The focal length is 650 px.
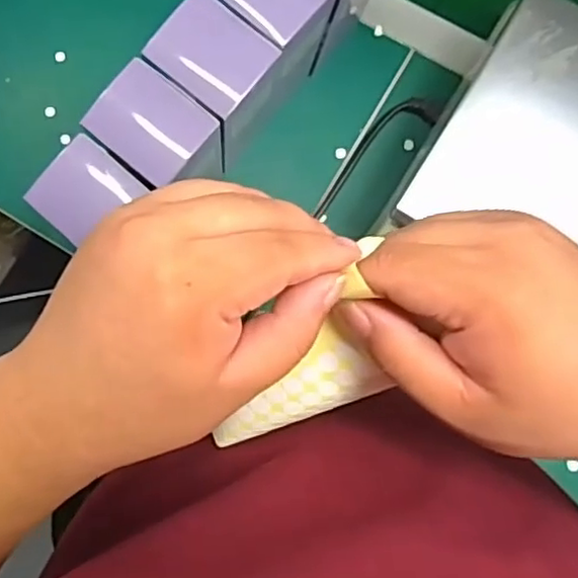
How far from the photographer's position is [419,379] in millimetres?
262

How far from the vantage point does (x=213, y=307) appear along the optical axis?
0.212 m

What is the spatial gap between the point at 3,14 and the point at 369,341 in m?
0.566

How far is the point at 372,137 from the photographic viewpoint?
2.143 feet

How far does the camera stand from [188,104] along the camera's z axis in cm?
45.1

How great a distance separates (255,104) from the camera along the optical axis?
0.515 m

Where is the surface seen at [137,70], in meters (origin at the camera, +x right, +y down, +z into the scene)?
(-0.109, -0.158, 0.445)

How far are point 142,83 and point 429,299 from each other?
294 mm

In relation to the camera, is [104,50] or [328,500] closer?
[328,500]

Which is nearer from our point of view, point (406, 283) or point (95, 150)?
point (406, 283)

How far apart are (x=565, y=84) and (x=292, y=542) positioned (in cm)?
45.8

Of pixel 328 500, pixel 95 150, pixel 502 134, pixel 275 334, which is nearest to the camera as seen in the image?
pixel 275 334

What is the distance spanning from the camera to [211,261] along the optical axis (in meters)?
0.212

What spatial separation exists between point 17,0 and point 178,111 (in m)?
0.316

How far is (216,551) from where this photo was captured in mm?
266

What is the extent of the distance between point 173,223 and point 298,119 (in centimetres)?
45.0

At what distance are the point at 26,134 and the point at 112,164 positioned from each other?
9.26 inches

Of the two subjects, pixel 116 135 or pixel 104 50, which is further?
pixel 104 50

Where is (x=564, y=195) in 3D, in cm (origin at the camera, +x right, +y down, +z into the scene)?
(21.7, -7.9, 57.7)

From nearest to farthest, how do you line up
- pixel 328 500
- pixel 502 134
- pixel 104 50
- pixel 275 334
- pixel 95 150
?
pixel 275 334, pixel 328 500, pixel 95 150, pixel 502 134, pixel 104 50

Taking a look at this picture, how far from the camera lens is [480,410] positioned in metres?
0.256

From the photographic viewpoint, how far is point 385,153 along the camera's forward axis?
65.1cm

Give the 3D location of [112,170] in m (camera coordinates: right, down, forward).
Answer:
(-0.125, -0.085, 0.439)
